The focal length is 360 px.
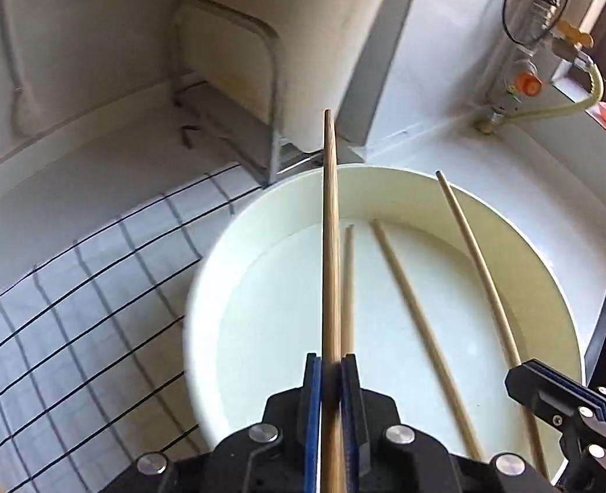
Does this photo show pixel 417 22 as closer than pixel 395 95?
Yes

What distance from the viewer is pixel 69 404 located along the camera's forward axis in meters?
0.219

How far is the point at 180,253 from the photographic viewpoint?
310 mm

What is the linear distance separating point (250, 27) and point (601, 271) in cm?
53.8

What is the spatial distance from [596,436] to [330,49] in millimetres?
283

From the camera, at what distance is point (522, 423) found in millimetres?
227

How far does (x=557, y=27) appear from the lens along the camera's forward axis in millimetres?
327

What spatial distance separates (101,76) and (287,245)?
0.320 metres

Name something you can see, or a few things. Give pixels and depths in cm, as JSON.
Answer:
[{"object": "metal rack", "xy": [229, 77], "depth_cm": 33.4}, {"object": "white basin", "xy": [203, 304], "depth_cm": 21.3}, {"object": "checked cloth", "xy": [57, 327], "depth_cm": 25.2}]

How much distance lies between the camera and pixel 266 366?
0.239 metres

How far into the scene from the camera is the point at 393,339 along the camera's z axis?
26.1 cm

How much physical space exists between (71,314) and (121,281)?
57mm

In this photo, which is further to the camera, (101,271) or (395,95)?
(395,95)

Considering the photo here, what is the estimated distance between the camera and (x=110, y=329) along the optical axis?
262 mm

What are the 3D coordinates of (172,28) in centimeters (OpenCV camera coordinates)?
(-16.5, -27.0, 36.0)

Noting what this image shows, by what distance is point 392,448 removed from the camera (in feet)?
0.224

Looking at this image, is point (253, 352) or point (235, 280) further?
point (235, 280)

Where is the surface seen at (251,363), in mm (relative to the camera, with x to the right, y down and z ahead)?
(-37, 81, 238)
